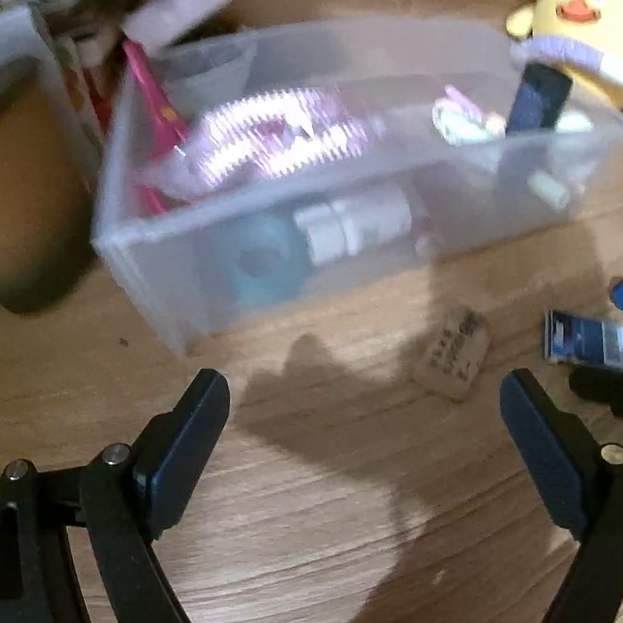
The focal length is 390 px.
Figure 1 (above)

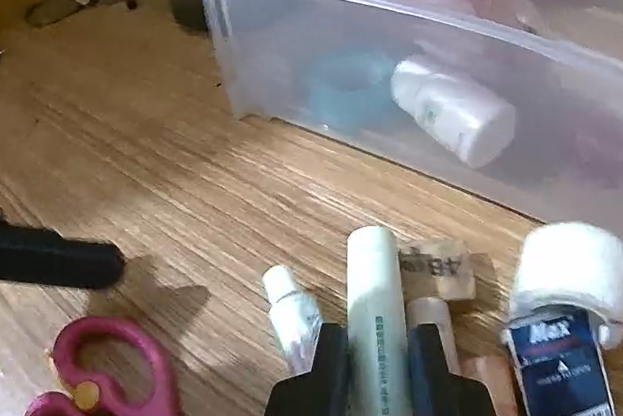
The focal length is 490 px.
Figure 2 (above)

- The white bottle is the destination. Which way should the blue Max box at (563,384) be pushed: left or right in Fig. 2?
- left
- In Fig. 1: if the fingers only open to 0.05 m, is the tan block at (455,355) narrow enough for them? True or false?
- true
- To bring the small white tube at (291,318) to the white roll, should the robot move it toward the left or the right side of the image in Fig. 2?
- right
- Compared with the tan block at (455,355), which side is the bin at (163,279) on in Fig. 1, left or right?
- left
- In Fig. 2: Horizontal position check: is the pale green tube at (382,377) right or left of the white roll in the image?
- left
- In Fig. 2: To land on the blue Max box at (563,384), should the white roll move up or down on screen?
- down
